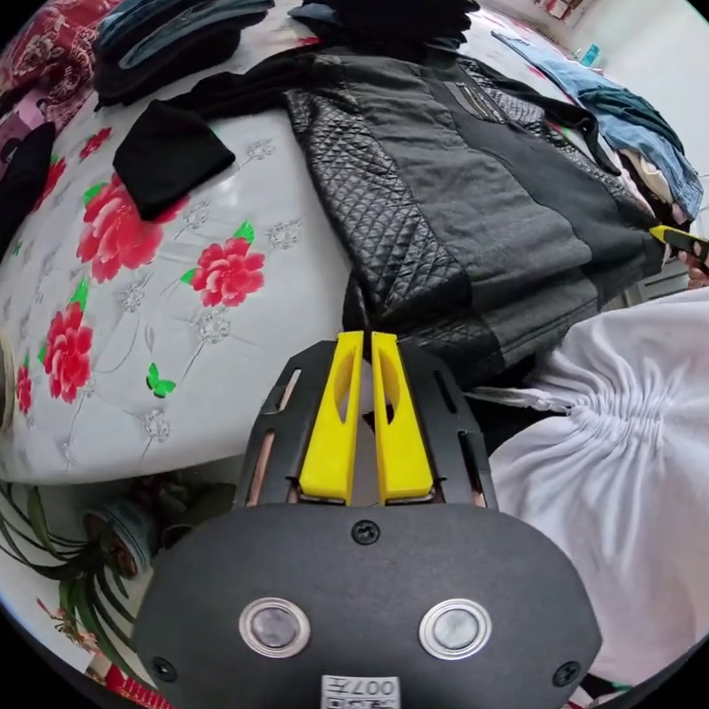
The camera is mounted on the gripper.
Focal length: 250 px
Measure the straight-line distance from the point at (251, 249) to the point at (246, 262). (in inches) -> 0.7
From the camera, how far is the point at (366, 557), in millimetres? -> 45
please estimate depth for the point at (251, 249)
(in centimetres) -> 26.2
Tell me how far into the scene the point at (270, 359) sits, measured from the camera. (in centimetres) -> 25.1
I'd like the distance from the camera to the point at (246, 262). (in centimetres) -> 26.0
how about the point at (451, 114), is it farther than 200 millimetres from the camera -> Yes
